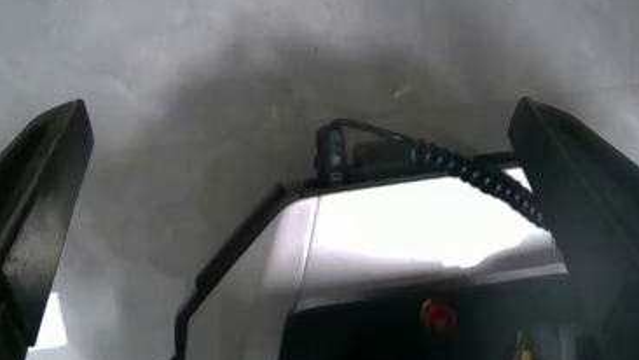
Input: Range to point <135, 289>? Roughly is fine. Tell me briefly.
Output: The image puts point <135, 289> at a depth of 73 cm.
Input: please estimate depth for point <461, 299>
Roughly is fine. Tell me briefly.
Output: Point <461, 299> sits 52 cm from the camera.
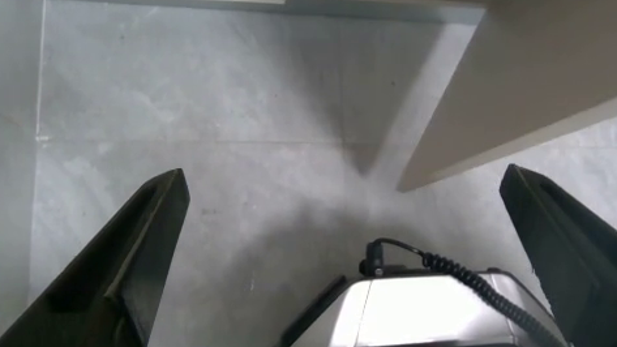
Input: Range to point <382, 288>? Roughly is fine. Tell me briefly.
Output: The image puts point <382, 288> at a depth of 56 cm.
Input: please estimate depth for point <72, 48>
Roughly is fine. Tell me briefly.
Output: Point <72, 48> sits 82 cm from the camera.
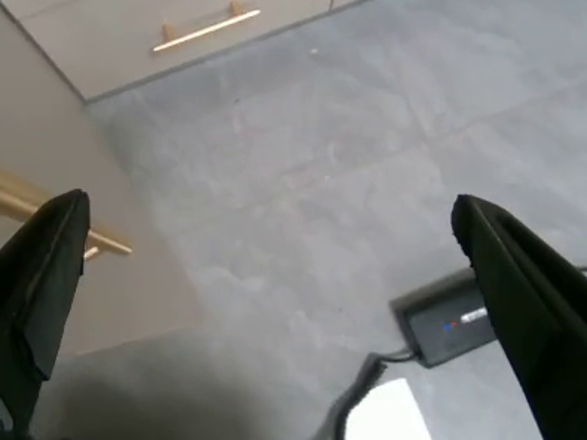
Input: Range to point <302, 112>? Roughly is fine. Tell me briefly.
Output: The image puts point <302, 112> at a depth of 86 cm.
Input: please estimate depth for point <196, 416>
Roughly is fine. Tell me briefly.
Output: Point <196, 416> sits 76 cm from the camera.
